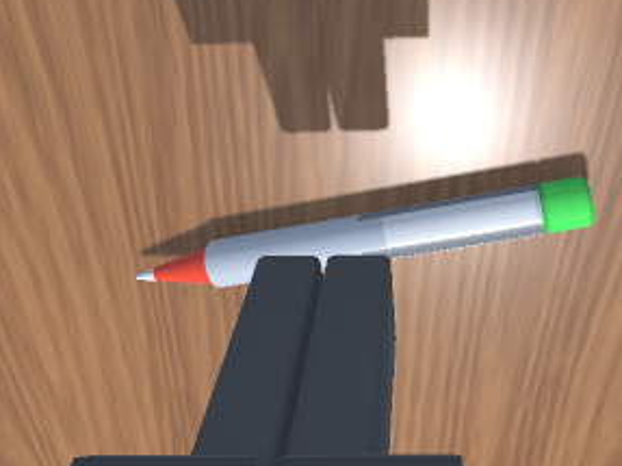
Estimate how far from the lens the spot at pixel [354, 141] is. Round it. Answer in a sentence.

Judging by eye, the spot at pixel [354, 141] is 15cm from the camera.

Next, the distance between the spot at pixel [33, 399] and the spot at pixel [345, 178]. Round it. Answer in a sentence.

Going straight from the spot at pixel [33, 399] to the spot at pixel [345, 178] covers 13cm.

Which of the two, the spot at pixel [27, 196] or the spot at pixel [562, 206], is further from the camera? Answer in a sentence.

Comparing the spot at pixel [562, 206] and the spot at pixel [27, 196], the more distant object is the spot at pixel [27, 196].

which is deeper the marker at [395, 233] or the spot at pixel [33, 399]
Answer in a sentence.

Comparing the marker at [395, 233] with the spot at pixel [33, 399], the object at greater depth is the spot at pixel [33, 399].

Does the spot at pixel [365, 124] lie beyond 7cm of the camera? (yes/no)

Yes.

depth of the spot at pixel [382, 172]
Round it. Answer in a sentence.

Looking through the camera, the spot at pixel [382, 172] is about 16cm away.

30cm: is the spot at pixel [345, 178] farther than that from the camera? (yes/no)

No.

